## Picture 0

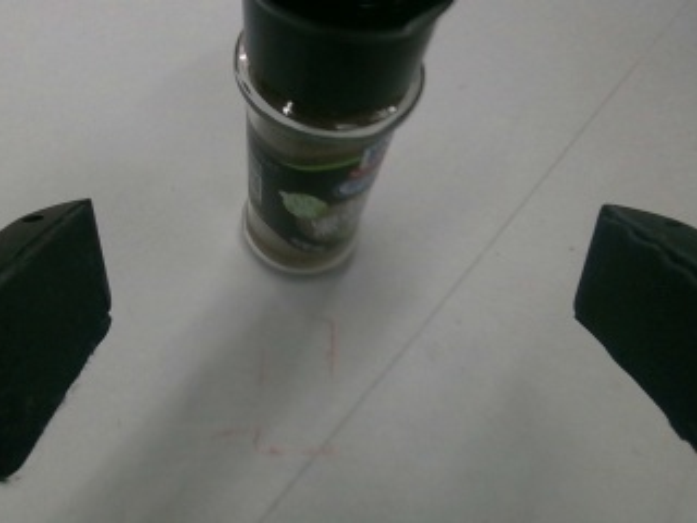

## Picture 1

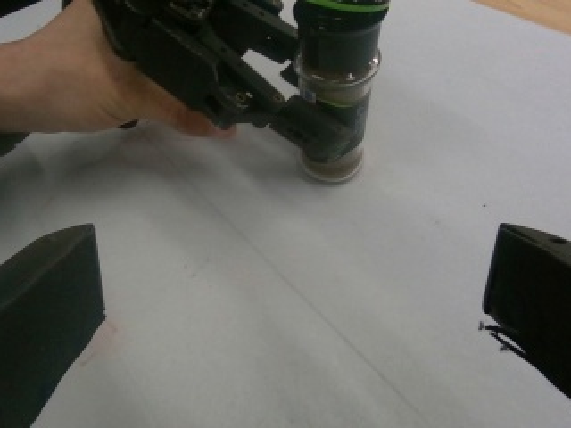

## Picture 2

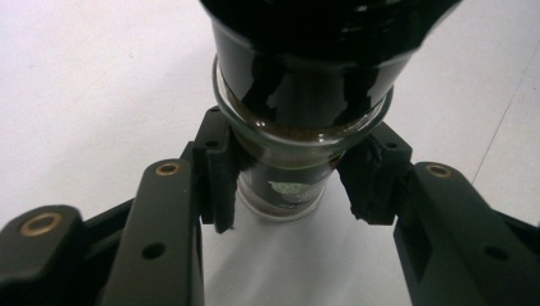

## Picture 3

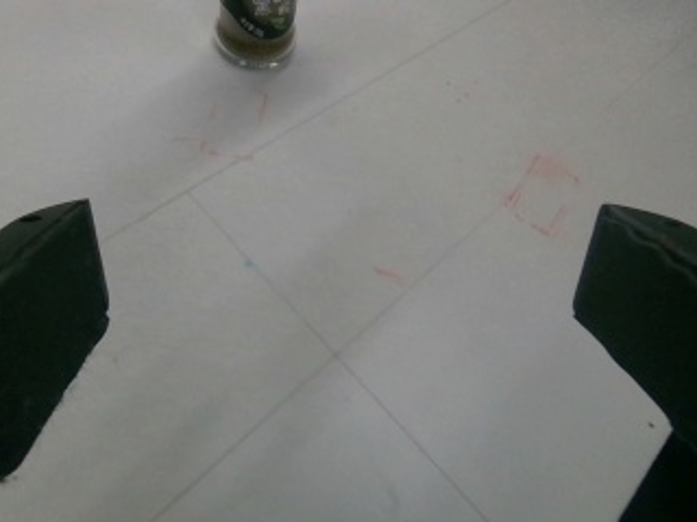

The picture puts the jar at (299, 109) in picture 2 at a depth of 4.9 centimeters.
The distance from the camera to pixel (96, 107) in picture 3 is 20.5 centimeters.
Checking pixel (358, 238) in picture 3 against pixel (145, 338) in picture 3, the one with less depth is pixel (145, 338) in picture 3.
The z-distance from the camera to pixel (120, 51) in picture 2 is 16.6 centimeters.
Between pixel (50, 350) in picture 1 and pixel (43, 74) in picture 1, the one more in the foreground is pixel (50, 350) in picture 1.
